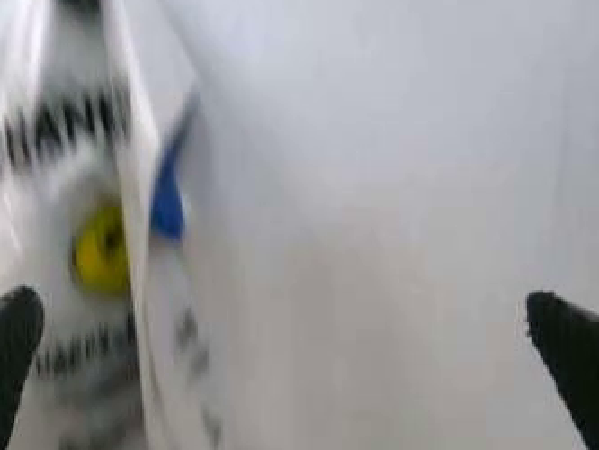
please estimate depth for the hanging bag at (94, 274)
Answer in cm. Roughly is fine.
about 48 centimetres
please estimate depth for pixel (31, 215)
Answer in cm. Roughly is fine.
about 46 centimetres
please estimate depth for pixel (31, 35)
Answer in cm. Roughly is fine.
about 46 centimetres
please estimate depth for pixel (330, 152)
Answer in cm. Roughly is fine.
about 52 centimetres
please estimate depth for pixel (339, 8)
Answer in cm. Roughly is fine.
about 51 centimetres
